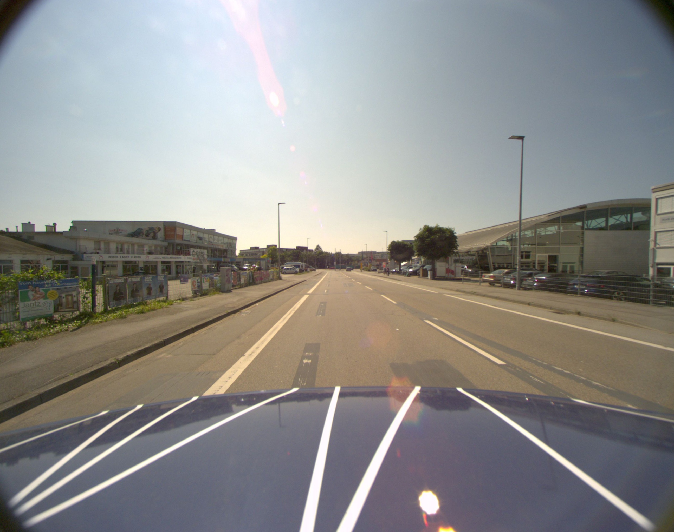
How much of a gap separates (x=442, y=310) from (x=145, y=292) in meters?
10.9

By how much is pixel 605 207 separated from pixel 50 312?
4831 cm

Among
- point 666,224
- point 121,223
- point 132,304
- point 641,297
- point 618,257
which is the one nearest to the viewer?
point 132,304

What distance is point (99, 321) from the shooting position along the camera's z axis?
20.8 ft

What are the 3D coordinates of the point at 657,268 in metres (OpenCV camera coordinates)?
(29.14, 0.02, 21.62)

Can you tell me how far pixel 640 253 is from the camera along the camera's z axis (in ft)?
99.5

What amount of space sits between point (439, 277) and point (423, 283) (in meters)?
4.75

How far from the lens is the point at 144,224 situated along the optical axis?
4651 centimetres

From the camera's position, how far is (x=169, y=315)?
25.1 feet

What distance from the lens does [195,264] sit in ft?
158

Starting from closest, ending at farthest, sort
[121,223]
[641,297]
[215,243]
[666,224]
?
[641,297] < [666,224] < [121,223] < [215,243]

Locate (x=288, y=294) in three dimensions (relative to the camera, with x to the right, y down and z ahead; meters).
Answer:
(-3.19, 1.66, 15.19)

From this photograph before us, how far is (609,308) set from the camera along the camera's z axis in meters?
9.07

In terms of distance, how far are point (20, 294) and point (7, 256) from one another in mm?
33220

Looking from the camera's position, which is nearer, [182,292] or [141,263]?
[182,292]

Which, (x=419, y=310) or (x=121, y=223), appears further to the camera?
(x=121, y=223)

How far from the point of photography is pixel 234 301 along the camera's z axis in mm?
10848

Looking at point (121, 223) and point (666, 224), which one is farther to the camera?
point (121, 223)

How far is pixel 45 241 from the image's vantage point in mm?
31321

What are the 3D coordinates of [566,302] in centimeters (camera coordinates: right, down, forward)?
(1020, 153, 1059)

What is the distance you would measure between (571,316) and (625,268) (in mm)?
36162

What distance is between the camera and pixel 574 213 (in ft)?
98.6

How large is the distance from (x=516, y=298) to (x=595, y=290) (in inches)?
113
